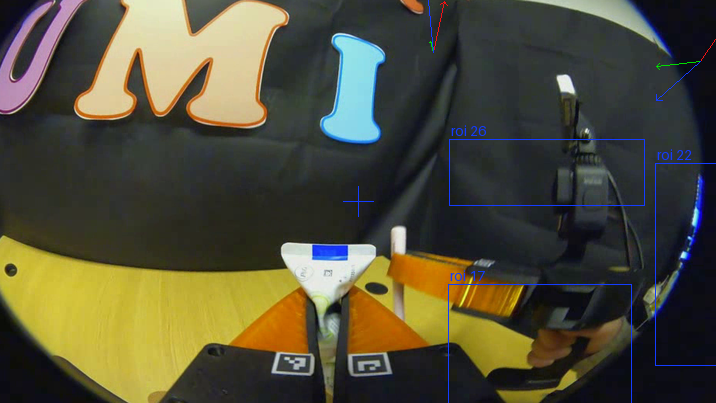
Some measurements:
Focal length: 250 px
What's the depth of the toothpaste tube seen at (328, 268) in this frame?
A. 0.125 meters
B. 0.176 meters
A. 0.125 meters
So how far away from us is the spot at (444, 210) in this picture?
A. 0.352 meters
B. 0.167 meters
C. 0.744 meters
C. 0.744 meters
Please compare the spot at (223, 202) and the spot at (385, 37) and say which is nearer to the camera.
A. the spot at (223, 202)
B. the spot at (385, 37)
A. the spot at (223, 202)
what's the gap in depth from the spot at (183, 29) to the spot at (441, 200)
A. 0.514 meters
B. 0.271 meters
A. 0.514 meters
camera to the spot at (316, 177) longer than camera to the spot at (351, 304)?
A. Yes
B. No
A. Yes
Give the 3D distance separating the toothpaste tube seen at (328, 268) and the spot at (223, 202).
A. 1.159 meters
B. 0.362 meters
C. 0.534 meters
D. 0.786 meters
B. 0.362 meters
